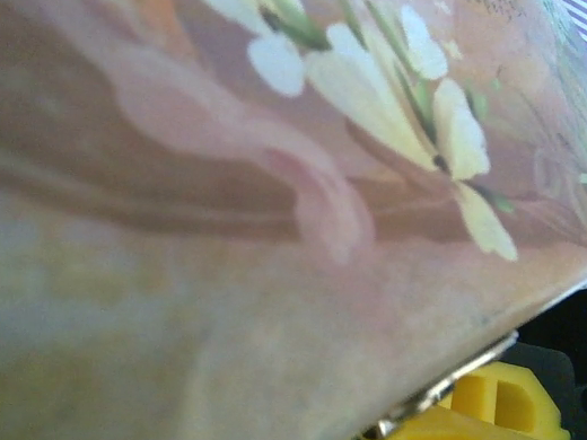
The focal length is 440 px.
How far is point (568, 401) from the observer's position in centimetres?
10.5

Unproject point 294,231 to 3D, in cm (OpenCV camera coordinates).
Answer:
(0.0, 0.1, 4.3)

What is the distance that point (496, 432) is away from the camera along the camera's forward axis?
0.219ft

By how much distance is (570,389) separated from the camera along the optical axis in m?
0.106

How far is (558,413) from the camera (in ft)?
0.334

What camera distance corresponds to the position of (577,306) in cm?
12.5

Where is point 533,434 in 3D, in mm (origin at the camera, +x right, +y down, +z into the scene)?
(54, 49, 97)

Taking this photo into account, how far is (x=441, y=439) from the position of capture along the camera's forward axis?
6.8 cm

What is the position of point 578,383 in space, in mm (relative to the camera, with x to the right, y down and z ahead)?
(77, 44, 116)

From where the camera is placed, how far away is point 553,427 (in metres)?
0.100

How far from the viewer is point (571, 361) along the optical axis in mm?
119

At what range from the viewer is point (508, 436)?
0.066 metres
